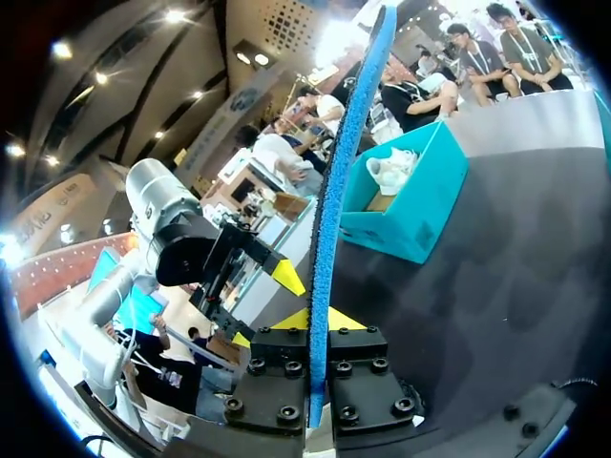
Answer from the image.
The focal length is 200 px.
Depth to the spot at pixel (247, 283), please. Report lengths in feet. No need to be exact. Return JSON.
=> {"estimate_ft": 4}
What's the distance between the spot at pixel (205, 114) and the spot at pixel (356, 268) in feet? No need to be exact. Return JSON.
=> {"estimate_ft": 25}
Distance of the spot at pixel (176, 324) from the lens in feet? No need to be exact. Return JSON.
=> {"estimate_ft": 9}
Has the spot at pixel (204, 144) got more than 7 ft of space between it and the camera? Return JSON.
=> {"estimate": true}
